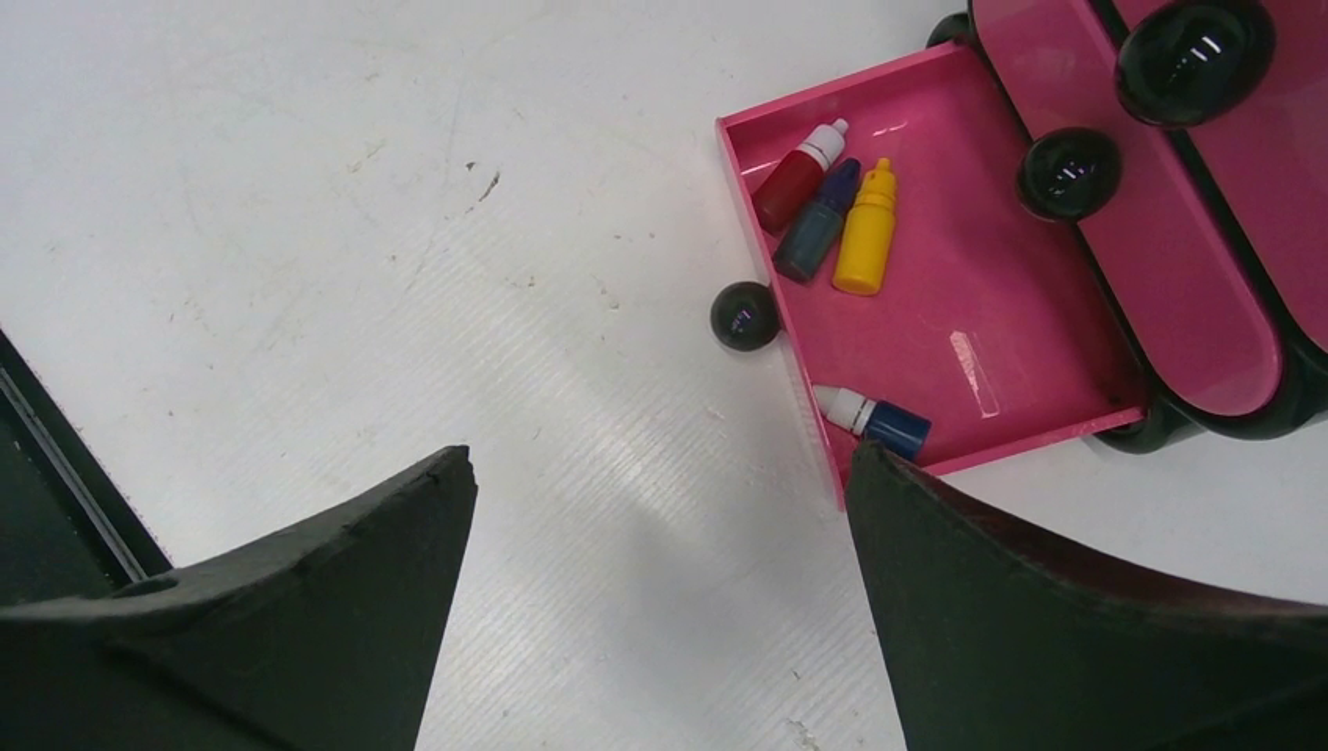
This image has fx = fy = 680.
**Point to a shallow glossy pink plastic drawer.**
<1003, 235>

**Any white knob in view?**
No.

